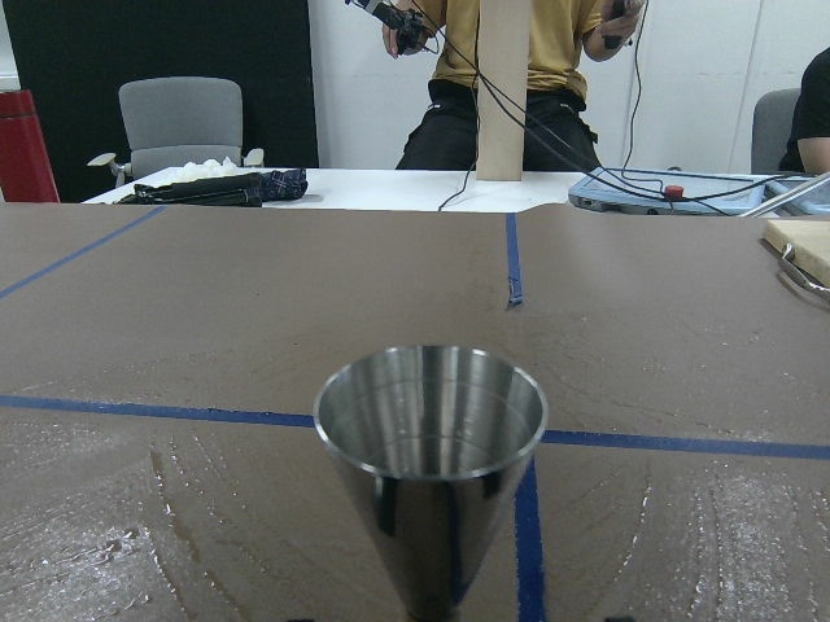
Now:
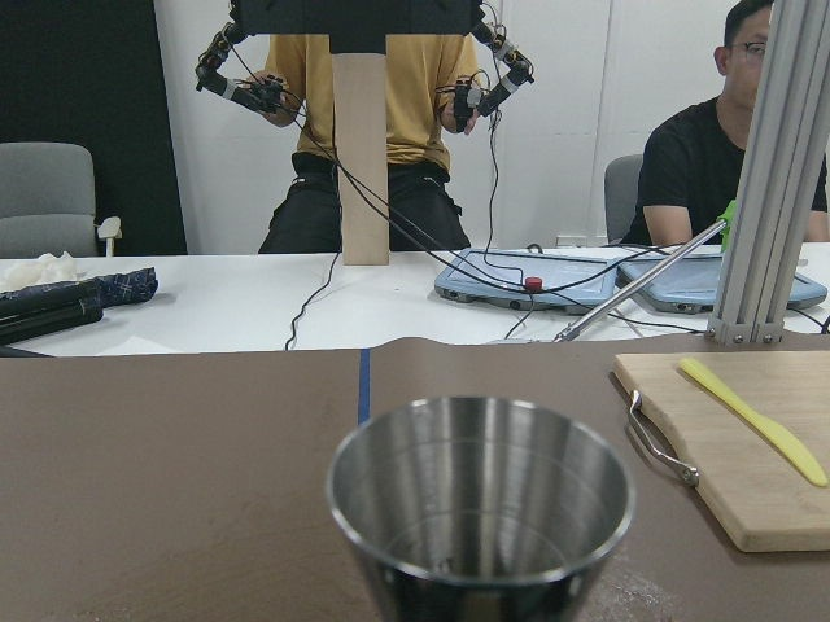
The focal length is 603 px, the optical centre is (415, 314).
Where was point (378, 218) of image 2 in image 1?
[515, 130]
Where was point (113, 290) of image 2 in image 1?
[270, 186]
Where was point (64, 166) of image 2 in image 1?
[217, 100]
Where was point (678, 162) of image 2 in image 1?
out of view
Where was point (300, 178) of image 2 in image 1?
[435, 104]
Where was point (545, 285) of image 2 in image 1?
[686, 194]
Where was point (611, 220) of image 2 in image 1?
[757, 159]
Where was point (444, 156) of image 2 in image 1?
[581, 84]
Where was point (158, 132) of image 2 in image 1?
[301, 69]
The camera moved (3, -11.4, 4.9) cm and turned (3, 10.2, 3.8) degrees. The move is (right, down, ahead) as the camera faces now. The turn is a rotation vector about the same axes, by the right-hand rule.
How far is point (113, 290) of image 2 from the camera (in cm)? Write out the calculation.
Same point in image 1: (270, 186)
Lens distortion: small
With the camera's turn undone = (270, 186) rotated by (-3, -10.2, -3.8) degrees = (144, 226)
Parallax in y = 226 − 290 = -64 px
Pixels from centre = 226 − 314 = -88 px
Depth = (focal length × move down − pixels from centre × move ahead) / parallax = (603 × (-11.4) − (-88) × 4.9) / (-64) = (-6874.2 − (-431.2)) / (-64) = -6443 / (-64) = 100.7 cm
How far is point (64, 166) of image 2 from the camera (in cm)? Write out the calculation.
Same point in image 1: (217, 100)
Lens distortion: small
With the camera's turn undone = (217, 100) rotated by (-3, -10.2, -3.8) degrees = (80, 137)
Parallax in y = 137 − 166 = -29 px
Pixels from centre = 137 − 314 = -177 px
Depth = (focal length × move down − pixels from centre × move ahead) / parallax = (603 × (-11.4) − (-177) × 4.9) / (-29) = (-6874.2 − (-867.3)) / (-29) = -6006.9 / (-29) = 207.1 cm
